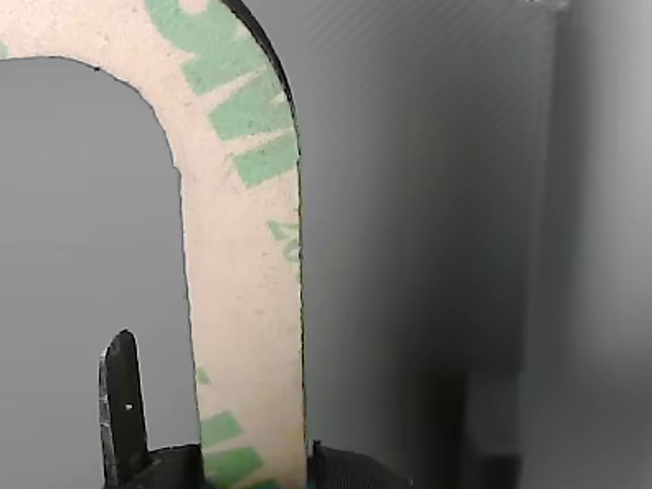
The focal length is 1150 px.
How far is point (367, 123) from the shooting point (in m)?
0.162

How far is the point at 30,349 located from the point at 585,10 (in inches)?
4.53

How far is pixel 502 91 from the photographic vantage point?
157mm

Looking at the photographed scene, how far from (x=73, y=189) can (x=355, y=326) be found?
0.163 feet

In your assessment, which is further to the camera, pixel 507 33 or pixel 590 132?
pixel 590 132

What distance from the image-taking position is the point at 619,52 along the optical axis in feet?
0.652

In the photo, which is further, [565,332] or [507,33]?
[565,332]

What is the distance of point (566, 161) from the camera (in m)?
0.211

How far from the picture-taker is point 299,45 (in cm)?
15.7

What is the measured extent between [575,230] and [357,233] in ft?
0.205

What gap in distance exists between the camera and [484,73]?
0.512 ft

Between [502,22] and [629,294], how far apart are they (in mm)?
90

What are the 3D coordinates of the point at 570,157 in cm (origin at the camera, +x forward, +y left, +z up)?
(21.0, -4.6, 1.6)

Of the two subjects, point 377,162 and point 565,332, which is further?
point 565,332

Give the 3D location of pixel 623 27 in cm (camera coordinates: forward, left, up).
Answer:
(19.7, -5.4, 3.9)

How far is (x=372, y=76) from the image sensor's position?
0.520 feet

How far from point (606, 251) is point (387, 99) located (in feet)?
0.255

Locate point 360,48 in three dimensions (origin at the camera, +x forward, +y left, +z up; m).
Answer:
(0.156, -0.005, 0.027)

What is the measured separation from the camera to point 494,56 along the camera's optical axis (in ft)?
0.507

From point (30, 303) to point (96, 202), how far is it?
25 mm

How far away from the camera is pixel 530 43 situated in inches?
6.00
